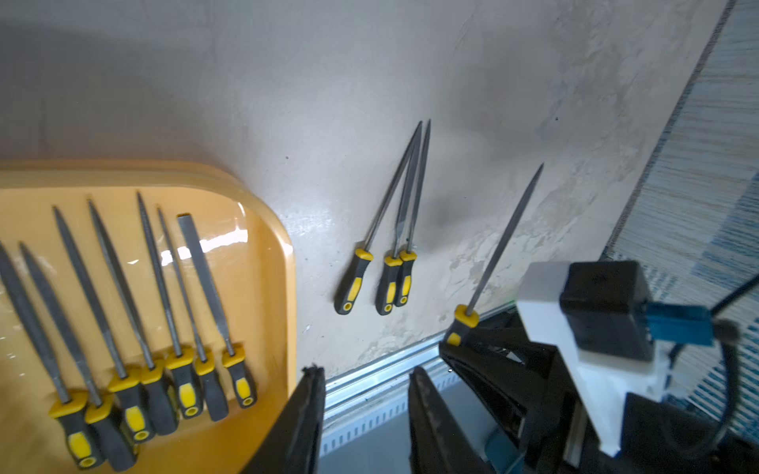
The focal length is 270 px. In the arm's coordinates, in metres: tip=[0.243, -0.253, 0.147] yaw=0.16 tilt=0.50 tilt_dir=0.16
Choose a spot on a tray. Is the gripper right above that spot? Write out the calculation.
Tray: pixel (249, 247)
Where the gripper would land: (284, 227)
Offset right in the picture ≈ -0.027 m
Offset up in the picture ≈ -0.008 m
Picture right, in the arm's axes = (cos(yaw), sin(yaw)) = (cos(0.16), sin(0.16)) = (0.987, 0.159)
Picture up, in the arm's axes = (-sin(yaw), cos(yaw)) = (-0.159, 0.987)
Move = offset right * picture right + offset up * picture up = -0.027 * (0.987, 0.159) + (-0.008) * (-0.159, 0.987) = (-0.025, -0.012) m
Goal = tip + move = (0.243, -0.253) + (-0.025, -0.012) = (0.218, -0.265) m
Length of the move = sqrt((-0.025)^2 + (-0.012)^2) = 0.028 m
Lined up (within 0.02 m)? 0.028 >= 0.02, so no
